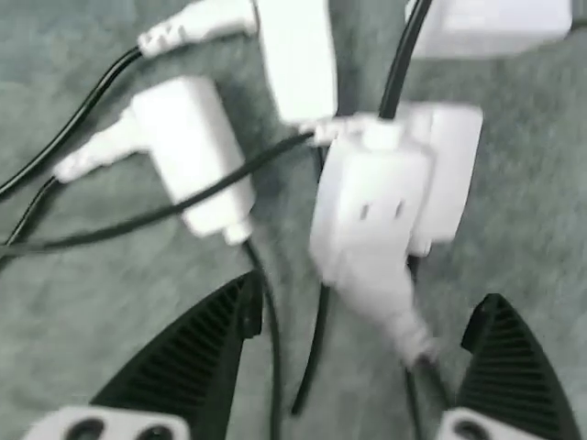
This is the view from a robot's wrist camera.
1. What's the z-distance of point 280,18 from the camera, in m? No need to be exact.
0.13 meters
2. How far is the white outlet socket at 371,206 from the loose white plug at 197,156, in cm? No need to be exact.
6 centimeters
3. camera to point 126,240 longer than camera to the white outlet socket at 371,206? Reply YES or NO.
YES
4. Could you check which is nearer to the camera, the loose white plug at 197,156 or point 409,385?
the loose white plug at 197,156
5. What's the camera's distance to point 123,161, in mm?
154 millimeters
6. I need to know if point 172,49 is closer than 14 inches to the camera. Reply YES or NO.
YES
